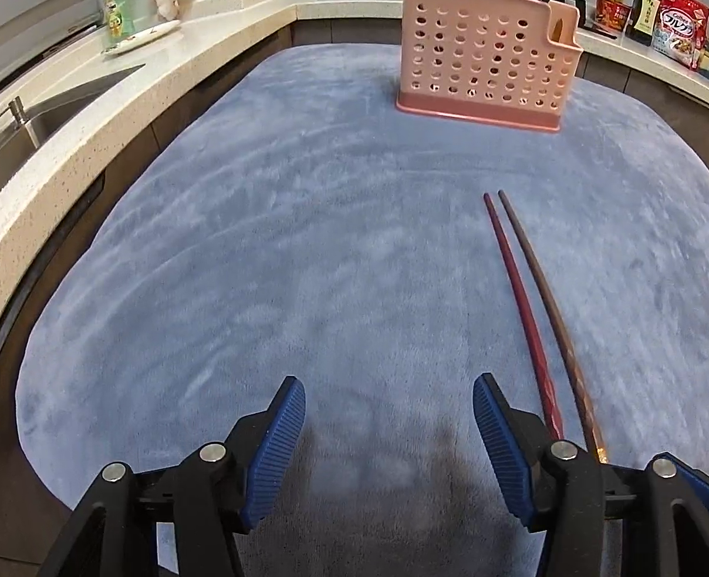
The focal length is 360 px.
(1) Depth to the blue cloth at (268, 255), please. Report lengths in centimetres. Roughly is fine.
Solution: Approx. 23 cm
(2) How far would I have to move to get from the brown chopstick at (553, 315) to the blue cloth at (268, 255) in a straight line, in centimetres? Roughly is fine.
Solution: Approx. 18 cm
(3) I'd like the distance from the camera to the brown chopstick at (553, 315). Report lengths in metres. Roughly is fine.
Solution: Approx. 0.19 m
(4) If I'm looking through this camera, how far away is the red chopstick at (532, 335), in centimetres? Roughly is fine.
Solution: Approx. 18 cm
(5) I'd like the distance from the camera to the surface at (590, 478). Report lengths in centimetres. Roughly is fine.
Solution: Approx. 6 cm
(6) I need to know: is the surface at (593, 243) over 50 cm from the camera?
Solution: No
